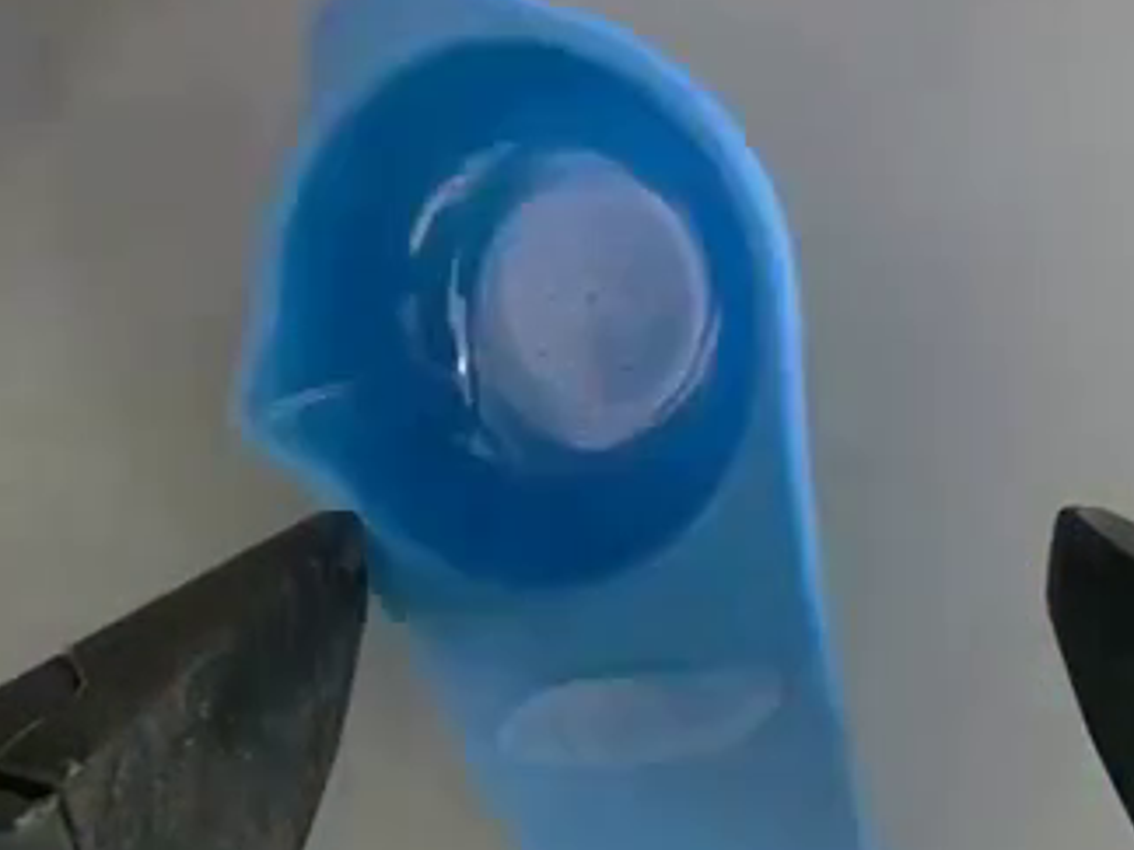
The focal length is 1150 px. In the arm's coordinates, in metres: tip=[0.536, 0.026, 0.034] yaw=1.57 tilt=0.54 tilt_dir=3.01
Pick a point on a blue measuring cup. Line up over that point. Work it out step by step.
Blue measuring cup: pixel (519, 383)
Where the gripper would land: (688, 583)
Gap right in the image ≈ -0.021 m
Gap up in the image ≈ 0.023 m
Image right, in the arm's axes = (cos(yaw), sin(yaw)) = (cos(1.57), sin(1.57)) = (0.001, 1.000)
Image up, in the arm's axes = (-sin(yaw), cos(yaw)) = (-1.000, 0.001)
Move = gap right * image right + gap up * image up = -0.021 * (0.001, 1.000) + 0.023 * (-1.000, 0.001) = (-0.023, -0.021) m
New position = tip + move = (0.536, 0.026) + (-0.023, -0.021) = (0.513, 0.005) m
Length of the move = sqrt((-0.023)^2 + (-0.021)^2) = 0.031 m
Already lined up (within 0.02 m)? 0.031 >= 0.02, so no
